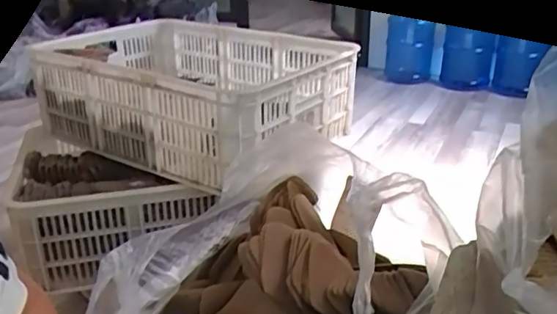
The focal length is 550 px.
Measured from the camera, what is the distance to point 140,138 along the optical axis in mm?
1104

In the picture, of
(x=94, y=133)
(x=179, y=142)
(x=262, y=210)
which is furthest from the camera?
(x=94, y=133)

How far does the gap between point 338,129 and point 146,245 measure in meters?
0.742

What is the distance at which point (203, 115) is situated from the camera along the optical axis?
3.189 ft

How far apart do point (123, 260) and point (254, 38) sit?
35.15 inches

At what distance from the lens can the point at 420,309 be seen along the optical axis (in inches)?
24.12

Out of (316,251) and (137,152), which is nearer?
(316,251)

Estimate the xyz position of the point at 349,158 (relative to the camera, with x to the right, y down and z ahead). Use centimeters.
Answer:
(10.5, 0.2, 81.8)

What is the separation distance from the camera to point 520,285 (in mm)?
214

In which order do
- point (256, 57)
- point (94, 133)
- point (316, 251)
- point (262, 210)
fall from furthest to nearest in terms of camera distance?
1. point (256, 57)
2. point (94, 133)
3. point (262, 210)
4. point (316, 251)

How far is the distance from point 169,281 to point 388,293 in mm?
289

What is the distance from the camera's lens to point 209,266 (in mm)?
864

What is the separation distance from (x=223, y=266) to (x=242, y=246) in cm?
7.7

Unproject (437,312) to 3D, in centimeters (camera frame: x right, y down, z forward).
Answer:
(13.7, 13.5, 47.4)

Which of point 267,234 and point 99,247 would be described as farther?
point 99,247

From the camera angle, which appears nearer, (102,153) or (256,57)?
(102,153)

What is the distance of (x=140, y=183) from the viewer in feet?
3.785

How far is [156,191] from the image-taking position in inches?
42.88

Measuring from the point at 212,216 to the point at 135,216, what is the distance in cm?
29.1

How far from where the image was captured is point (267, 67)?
4.744ft

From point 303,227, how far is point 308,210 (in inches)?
2.77

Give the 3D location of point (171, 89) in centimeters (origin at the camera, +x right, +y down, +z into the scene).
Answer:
(-19.6, -12.2, 100.1)

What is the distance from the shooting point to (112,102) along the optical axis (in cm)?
112.6
